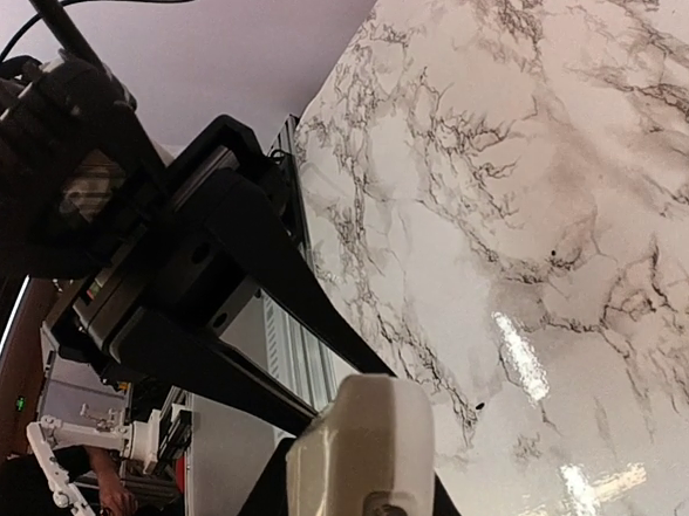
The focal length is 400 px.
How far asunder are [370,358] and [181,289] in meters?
0.06

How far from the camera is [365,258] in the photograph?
1.142 feet

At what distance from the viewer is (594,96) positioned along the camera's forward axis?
0.603 feet

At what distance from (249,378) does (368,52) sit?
1.532 ft

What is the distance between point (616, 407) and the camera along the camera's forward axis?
0.456 ft

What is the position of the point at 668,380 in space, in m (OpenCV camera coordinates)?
(0.132, 0.051, 0.123)

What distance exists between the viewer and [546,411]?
16.9 cm

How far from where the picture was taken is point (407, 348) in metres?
0.27

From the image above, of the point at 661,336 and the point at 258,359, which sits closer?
the point at 661,336

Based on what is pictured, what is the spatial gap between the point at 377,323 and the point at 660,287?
20.5cm

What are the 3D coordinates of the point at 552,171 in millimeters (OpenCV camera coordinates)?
(116, -48, 202)

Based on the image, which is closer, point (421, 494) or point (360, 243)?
point (421, 494)

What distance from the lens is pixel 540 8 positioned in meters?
0.23

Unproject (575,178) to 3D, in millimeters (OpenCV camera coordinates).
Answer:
(123, -41, 188)

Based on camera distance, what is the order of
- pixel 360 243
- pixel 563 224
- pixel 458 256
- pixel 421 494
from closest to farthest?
1. pixel 421 494
2. pixel 563 224
3. pixel 458 256
4. pixel 360 243

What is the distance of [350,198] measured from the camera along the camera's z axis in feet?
1.31

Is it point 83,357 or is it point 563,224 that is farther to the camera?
point 563,224

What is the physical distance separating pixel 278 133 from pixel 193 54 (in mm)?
216

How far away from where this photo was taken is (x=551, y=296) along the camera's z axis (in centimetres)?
18.6

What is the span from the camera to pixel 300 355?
0.40 metres

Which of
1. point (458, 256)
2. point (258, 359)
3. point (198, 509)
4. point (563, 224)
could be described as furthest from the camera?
point (198, 509)

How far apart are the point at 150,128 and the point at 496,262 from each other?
2.160 feet

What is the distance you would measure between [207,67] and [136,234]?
0.58m
